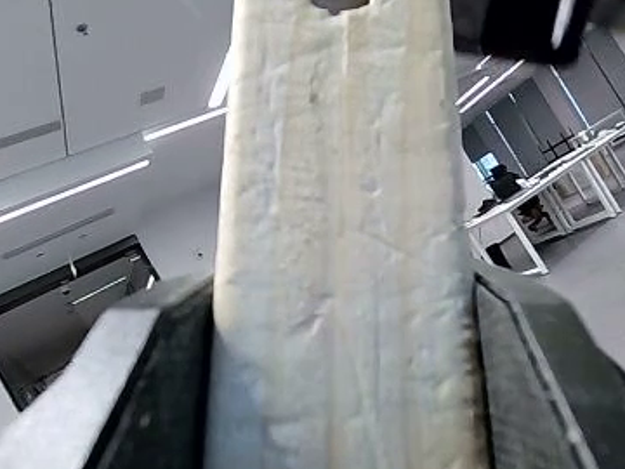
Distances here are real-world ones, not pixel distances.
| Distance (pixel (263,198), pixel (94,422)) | 0.04 meters |
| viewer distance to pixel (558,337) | 0.06 meters |
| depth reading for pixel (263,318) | 0.08 meters |
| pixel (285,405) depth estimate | 0.07 meters |
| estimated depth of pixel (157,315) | 0.07 meters |
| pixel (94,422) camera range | 0.06 meters |
